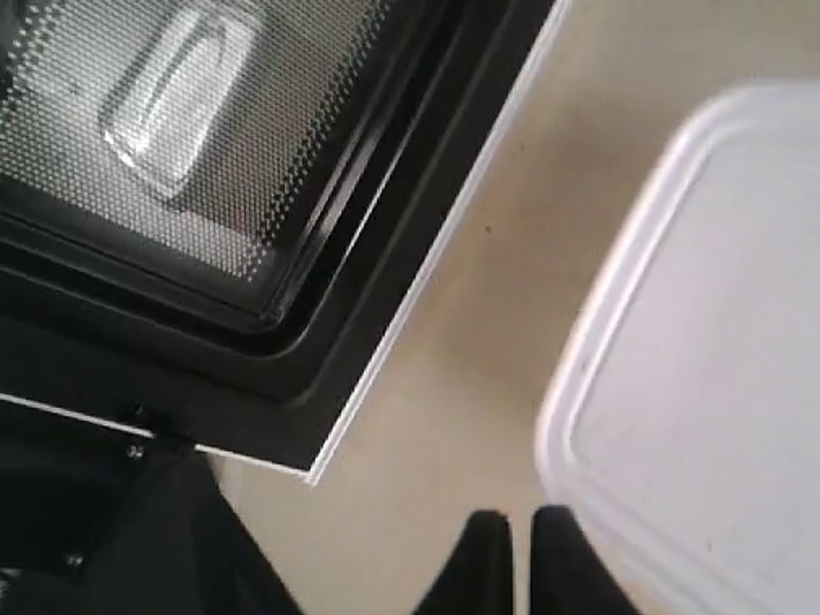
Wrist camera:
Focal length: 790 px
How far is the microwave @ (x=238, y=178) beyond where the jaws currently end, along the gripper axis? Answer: 23 cm
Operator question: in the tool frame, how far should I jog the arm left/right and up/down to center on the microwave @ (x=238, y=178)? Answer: Left: 11 cm; up: 3 cm
